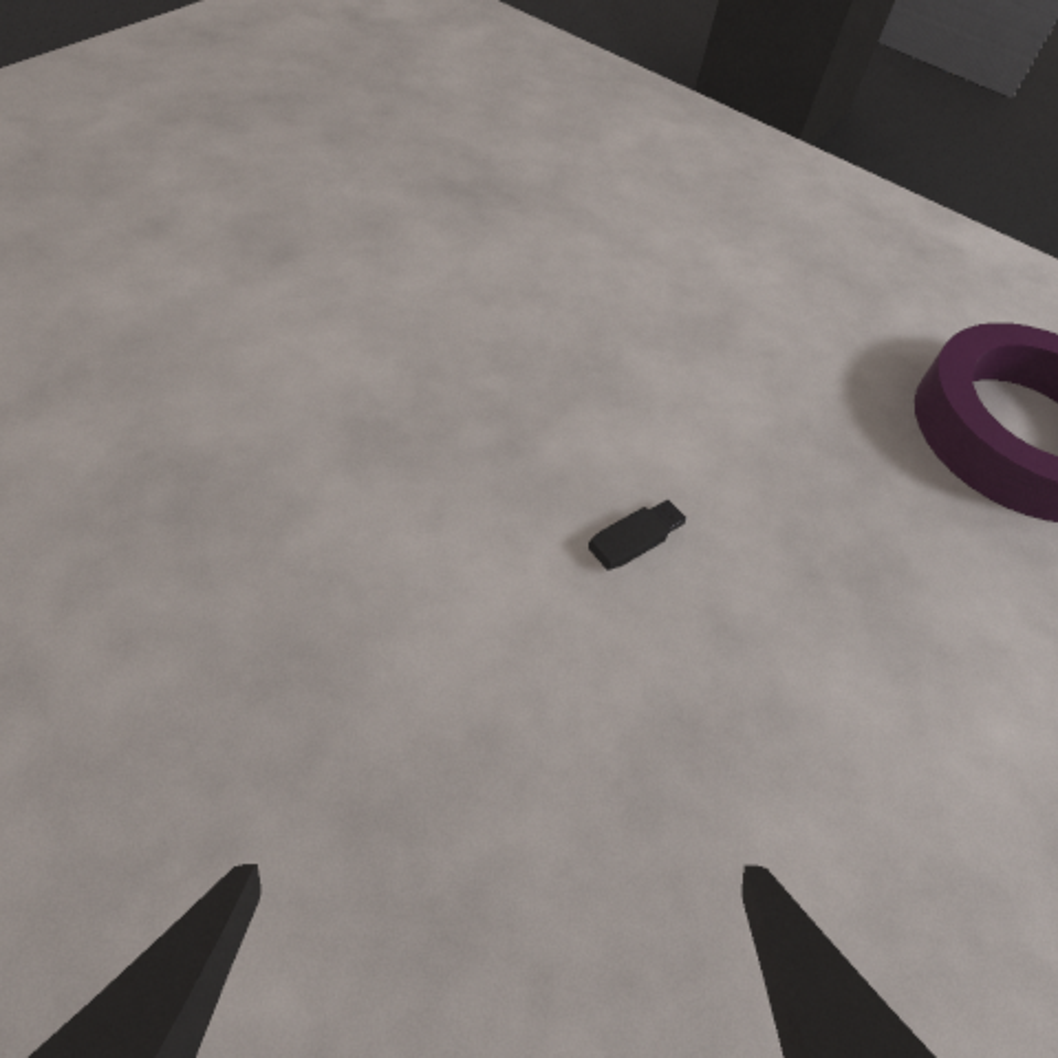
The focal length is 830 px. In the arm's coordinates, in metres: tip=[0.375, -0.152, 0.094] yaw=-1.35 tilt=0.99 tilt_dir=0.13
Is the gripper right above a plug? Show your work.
Plug: pixel (635, 534)
Spot straight below the gripper: (458, 1006)
Gap right in the picture ≈ 0.060 m
Gap up in the picture ≈ 0.165 m
Picture right, in the arm's axes = (cos(yaw), sin(yaw)) = (cos(-1.35), sin(-1.35)) = (0.219, -0.976)
Picture up, in the arm's axes = (-sin(yaw), cos(yaw)) = (0.976, 0.219)
Move = gap right * picture right + gap up * picture up = 0.060 * (0.219, -0.976) + 0.165 * (0.976, 0.219) = (0.174, -0.022) m
New position = tip + move = (0.375, -0.152) + (0.174, -0.022) = (0.549, -0.174) m
Distance to move = sqrt(0.174^2 + (-0.022)^2) = 0.175 m
Lined up (within 0.02 m)? 0.175 >= 0.02, so no
